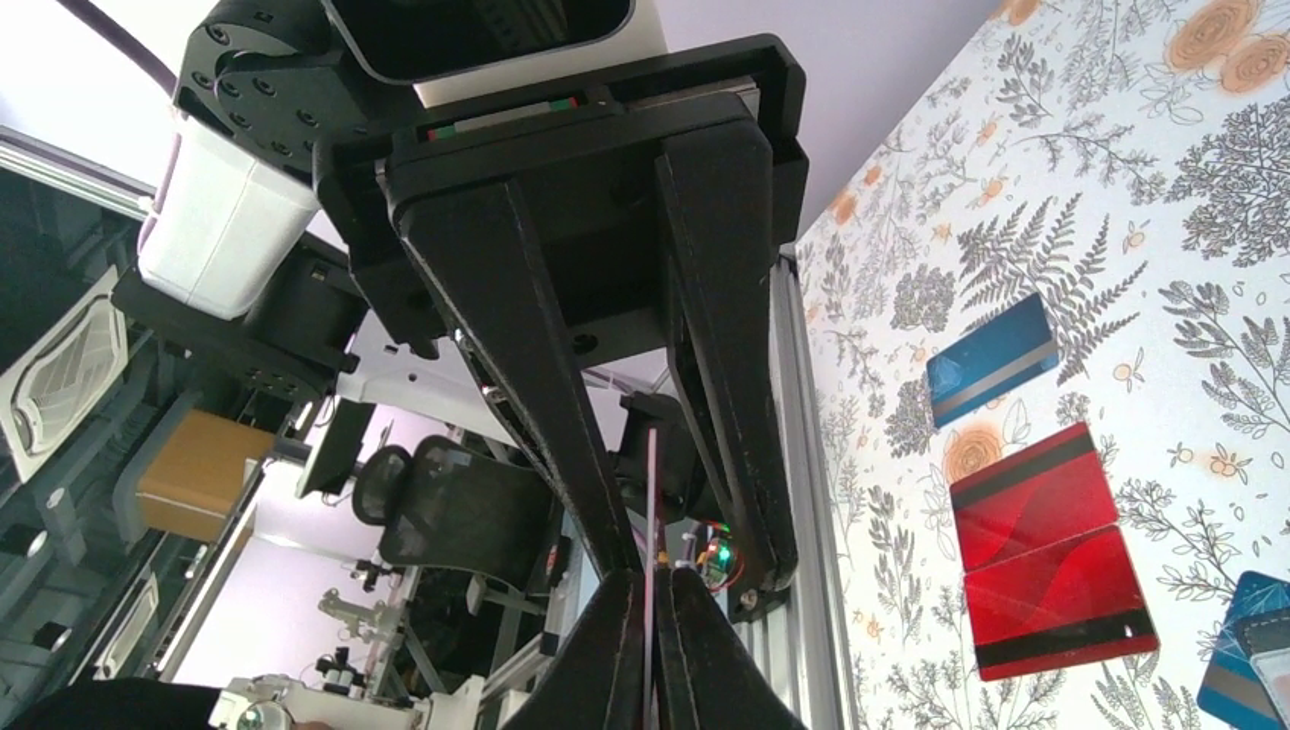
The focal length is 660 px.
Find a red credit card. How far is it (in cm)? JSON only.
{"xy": [1059, 615], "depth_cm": 29.5}
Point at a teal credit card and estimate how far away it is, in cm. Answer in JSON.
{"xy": [1006, 350], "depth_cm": 37.9}
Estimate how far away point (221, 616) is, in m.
3.182
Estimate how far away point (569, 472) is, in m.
0.104
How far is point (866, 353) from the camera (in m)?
0.506
